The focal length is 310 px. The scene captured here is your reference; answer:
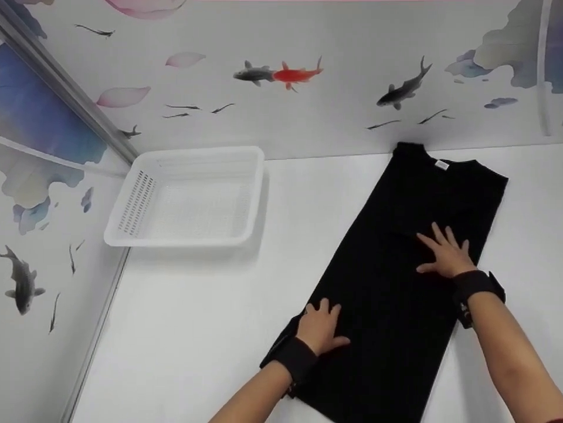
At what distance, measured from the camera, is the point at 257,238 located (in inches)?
30.41

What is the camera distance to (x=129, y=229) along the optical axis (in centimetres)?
79.1

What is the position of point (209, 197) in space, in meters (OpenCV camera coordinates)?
(-0.184, -0.036, 0.828)

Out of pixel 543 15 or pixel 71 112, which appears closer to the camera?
pixel 543 15

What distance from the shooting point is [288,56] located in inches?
24.99

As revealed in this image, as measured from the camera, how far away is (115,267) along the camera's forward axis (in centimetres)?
86.3

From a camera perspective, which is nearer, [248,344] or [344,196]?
[248,344]

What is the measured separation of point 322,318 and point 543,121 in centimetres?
68.2

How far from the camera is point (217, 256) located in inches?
30.56

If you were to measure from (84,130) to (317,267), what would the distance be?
639 mm

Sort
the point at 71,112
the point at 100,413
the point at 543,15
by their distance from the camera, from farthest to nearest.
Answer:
the point at 71,112, the point at 100,413, the point at 543,15

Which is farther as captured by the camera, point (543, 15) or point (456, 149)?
point (456, 149)

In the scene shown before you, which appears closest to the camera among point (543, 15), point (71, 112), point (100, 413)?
point (543, 15)

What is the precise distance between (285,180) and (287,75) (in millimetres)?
274

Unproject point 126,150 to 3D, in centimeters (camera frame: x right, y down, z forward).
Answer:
(-41.6, -16.5, 88.1)

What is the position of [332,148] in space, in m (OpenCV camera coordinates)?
(0.136, -0.166, 0.813)

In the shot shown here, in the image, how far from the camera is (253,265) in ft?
2.42

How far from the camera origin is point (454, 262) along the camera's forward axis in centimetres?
54.9

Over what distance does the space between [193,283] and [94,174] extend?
1.201ft

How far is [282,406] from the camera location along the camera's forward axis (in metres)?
0.58

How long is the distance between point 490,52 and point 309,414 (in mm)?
756

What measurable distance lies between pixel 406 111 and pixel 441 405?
1.969 feet

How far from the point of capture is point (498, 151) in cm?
75.1
